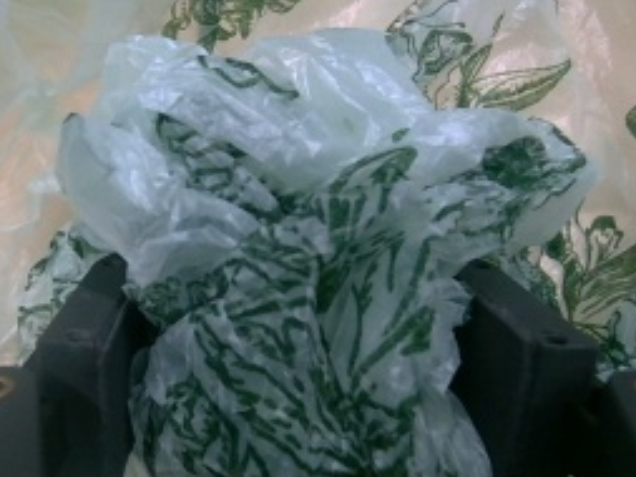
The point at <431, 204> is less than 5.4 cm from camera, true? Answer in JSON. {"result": false}
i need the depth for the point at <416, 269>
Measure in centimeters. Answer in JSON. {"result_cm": 7.8}
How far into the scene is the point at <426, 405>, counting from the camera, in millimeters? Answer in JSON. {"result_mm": 79}
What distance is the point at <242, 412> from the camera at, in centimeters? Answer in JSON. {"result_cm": 7.3}
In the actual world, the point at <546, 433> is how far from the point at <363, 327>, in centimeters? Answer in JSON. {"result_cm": 2.9}
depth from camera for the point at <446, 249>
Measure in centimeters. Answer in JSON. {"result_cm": 8.2}
